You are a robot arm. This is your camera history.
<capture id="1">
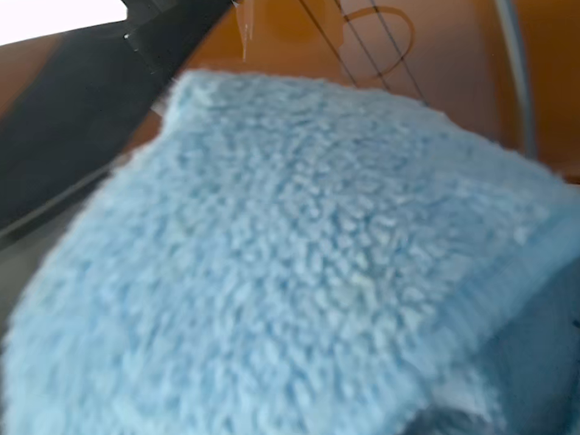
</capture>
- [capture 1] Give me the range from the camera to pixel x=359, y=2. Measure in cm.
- Somewhere near 35.0 centimeters.
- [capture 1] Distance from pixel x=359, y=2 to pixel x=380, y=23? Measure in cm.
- Best guess: 2.5 centimeters.
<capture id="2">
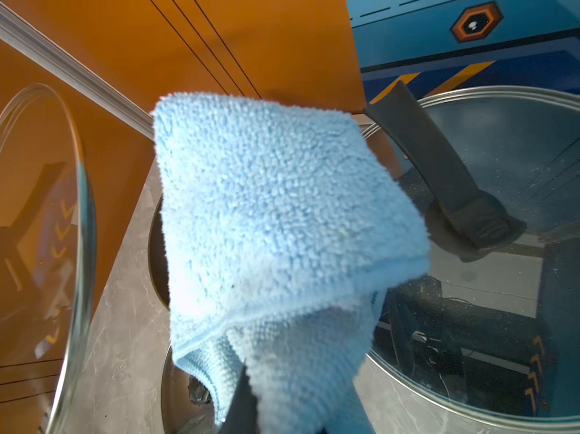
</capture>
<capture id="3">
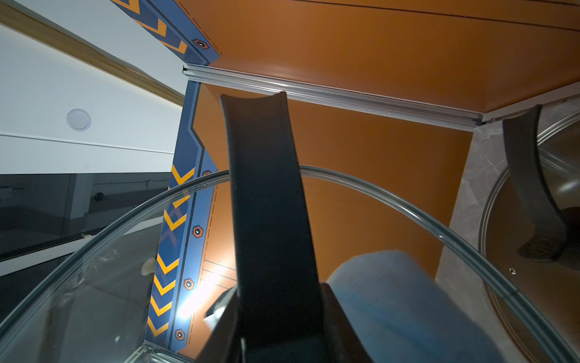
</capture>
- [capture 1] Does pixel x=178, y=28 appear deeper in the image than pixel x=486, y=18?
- No.
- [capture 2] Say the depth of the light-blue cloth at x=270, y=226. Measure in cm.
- The depth is 6.2 centimeters.
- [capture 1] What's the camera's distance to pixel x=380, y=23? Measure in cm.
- I'd say 35.6 centimeters.
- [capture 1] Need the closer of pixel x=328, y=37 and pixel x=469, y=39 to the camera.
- Should be pixel x=469, y=39.
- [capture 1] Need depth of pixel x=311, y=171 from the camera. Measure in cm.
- It's roughly 5.6 centimeters from the lens.
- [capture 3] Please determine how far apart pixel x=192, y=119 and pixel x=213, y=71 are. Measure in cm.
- Close to 18.0 centimeters.
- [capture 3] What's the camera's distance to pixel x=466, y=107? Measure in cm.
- Close to 58.1 centimeters.
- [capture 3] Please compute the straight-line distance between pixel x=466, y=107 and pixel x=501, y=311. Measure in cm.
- They're about 48.7 centimeters apart.
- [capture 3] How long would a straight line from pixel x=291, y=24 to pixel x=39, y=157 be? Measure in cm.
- Estimated: 181.6 centimeters.
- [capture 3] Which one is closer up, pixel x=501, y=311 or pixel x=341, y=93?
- Going with pixel x=501, y=311.
